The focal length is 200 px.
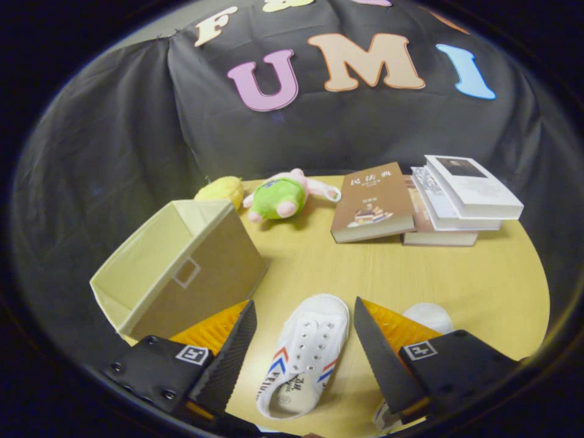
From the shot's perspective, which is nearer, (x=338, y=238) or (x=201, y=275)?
(x=201, y=275)

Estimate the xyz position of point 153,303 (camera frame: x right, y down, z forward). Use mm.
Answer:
(-160, 107, 166)

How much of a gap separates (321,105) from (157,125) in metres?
0.777

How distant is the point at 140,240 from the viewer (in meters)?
0.312

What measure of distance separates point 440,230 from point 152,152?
1.112 m

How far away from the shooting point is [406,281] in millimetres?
285

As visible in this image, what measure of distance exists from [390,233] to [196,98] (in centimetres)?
104.9

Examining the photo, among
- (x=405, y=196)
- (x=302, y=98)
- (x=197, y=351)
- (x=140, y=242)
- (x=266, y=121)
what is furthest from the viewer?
(x=266, y=121)

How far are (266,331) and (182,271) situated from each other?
177mm

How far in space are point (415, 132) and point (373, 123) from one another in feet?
0.529

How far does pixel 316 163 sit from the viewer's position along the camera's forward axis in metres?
0.802

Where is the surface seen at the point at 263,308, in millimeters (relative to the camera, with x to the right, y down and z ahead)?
(-52, 180, 316)

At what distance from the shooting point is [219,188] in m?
0.598

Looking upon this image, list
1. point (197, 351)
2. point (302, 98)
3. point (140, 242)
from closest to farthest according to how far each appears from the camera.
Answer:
point (197, 351), point (140, 242), point (302, 98)

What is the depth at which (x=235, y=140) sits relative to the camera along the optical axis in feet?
2.734

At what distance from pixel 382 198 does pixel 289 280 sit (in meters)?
0.276

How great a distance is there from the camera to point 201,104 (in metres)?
0.743

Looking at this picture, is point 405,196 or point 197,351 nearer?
point 197,351

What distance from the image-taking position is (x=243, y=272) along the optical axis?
0.328 metres

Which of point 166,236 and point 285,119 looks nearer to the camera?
point 166,236

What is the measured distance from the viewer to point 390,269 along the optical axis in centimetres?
31.5

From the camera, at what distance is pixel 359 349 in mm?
212

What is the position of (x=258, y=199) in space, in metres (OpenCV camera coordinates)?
(-0.083, -0.056, 0.485)
